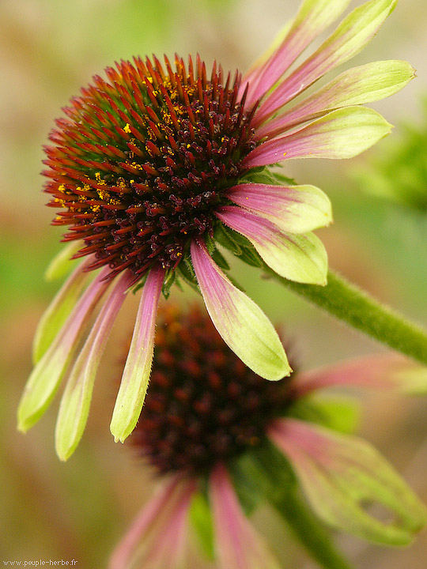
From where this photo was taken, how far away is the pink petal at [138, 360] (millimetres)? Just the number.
125
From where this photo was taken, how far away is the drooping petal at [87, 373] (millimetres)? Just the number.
132
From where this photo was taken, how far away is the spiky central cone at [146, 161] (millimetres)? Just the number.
134
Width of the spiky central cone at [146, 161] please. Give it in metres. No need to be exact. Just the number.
0.04
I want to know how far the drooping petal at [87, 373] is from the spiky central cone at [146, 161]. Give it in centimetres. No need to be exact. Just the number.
3
